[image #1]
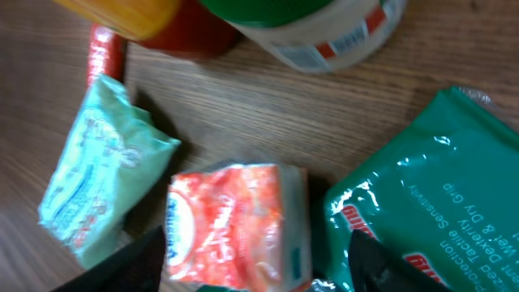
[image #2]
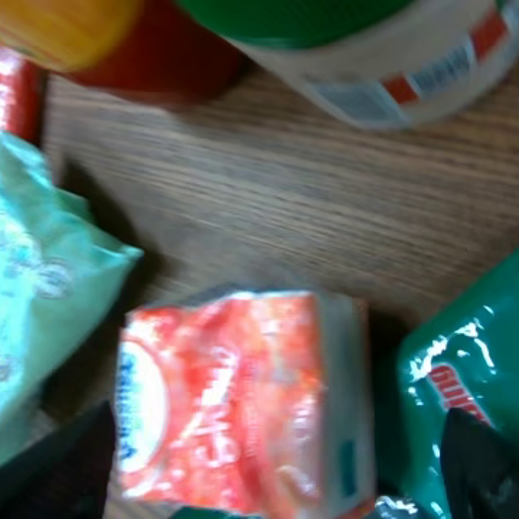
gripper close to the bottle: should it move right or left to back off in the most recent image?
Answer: right
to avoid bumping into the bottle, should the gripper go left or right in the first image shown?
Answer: right
